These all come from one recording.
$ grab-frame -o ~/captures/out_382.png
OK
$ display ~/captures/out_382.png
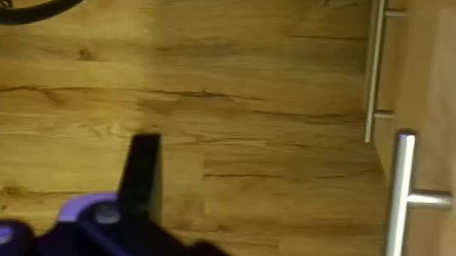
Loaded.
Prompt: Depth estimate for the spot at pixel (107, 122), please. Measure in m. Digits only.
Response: 1.151

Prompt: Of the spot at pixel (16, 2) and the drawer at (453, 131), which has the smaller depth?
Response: drawer at (453, 131)

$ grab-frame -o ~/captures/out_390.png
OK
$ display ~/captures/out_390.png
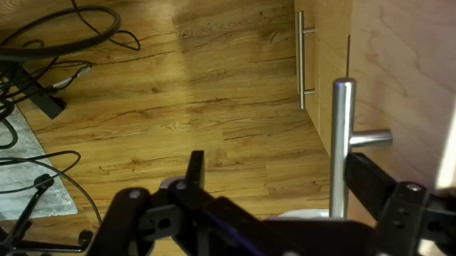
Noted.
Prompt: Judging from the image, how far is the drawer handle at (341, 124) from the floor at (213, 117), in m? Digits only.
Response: 0.840

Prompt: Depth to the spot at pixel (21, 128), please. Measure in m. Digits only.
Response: 1.061

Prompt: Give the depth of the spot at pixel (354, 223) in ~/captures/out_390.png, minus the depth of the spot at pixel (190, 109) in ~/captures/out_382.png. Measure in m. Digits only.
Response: -1.028

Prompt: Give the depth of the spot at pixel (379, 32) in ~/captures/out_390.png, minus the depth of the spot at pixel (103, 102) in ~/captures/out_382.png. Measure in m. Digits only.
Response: -0.988

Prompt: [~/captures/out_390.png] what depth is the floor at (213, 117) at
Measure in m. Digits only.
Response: 0.976

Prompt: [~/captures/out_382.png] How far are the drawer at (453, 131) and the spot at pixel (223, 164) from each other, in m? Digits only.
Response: 0.866

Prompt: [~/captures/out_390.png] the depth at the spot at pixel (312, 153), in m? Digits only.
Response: 1.016

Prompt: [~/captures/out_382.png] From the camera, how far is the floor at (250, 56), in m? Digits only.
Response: 1.072

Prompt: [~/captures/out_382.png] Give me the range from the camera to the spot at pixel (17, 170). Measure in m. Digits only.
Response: 1.213

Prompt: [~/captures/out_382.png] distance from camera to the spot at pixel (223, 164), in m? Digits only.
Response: 1.166

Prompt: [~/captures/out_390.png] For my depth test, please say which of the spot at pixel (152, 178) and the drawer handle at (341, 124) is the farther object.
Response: spot at pixel (152, 178)

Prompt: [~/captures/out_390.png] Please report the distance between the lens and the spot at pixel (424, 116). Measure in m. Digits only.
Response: 0.116

